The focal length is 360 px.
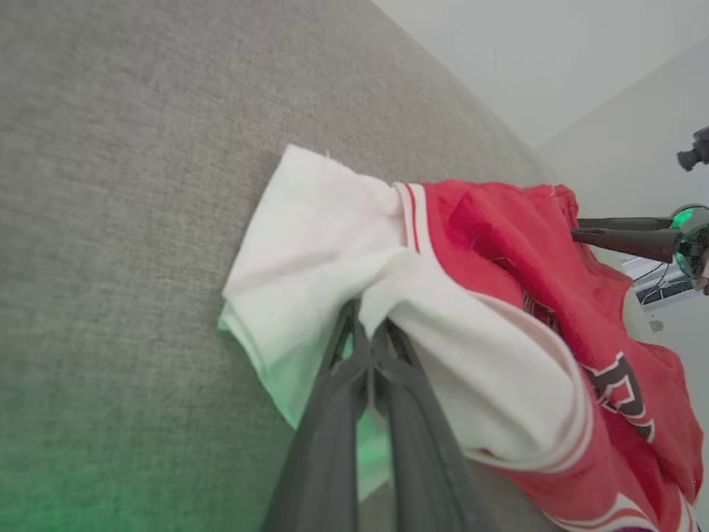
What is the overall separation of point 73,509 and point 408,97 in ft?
0.73

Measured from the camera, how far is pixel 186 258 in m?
0.10

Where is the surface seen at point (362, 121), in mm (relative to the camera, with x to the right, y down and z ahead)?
(3, -67, 169)

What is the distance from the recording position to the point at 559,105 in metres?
0.62

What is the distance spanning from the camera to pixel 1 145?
0.266 feet

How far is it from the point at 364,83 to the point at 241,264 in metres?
0.13

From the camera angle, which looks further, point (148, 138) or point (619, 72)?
point (619, 72)

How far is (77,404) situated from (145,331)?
1.9 centimetres

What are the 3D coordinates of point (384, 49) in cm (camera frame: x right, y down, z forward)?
(1.8, -13.4, 22.0)

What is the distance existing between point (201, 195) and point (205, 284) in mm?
27

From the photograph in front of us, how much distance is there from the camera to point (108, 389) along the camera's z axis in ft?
0.26

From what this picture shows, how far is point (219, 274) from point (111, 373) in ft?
0.11

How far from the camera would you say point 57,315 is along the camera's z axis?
0.08 m

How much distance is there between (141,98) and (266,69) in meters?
0.05

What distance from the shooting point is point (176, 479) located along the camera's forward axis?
0.08 m

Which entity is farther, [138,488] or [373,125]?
[373,125]

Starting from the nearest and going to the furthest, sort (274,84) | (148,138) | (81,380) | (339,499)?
(339,499) < (81,380) < (148,138) < (274,84)

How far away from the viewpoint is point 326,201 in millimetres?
122

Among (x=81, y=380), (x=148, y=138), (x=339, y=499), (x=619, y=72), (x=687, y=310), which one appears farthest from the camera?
(x=687, y=310)

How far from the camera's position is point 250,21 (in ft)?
0.49

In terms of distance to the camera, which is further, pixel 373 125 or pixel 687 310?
pixel 687 310

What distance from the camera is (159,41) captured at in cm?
11.7

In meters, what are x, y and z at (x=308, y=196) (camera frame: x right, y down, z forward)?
(-0.015, -0.023, 0.118)
